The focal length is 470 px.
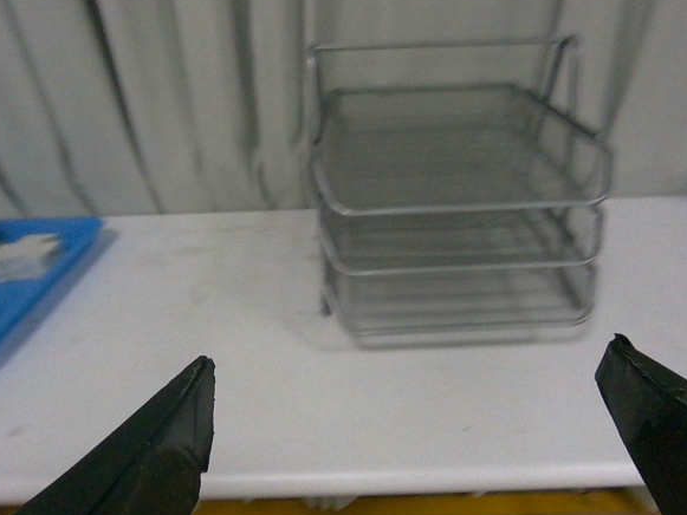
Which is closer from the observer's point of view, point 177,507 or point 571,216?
point 177,507

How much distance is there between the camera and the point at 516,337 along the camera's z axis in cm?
48.9

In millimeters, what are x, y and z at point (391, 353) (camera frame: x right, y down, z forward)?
(49, 97, 477)

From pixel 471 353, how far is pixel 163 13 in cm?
55.0

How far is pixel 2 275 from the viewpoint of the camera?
0.62 meters

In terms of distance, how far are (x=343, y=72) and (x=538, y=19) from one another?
0.26 m

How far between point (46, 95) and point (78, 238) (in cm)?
20.1

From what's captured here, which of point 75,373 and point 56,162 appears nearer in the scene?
point 75,373

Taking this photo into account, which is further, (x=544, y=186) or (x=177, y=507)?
(x=544, y=186)

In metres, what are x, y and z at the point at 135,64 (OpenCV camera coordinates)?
(-0.276, -0.257, 0.621)

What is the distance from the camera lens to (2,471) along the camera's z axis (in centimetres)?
38.8

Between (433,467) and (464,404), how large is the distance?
0.07m

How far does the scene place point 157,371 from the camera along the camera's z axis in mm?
476

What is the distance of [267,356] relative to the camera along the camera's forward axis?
1.593 feet

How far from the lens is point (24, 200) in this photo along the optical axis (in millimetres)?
751

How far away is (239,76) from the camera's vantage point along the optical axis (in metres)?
0.63

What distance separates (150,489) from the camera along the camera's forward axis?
3.13 inches
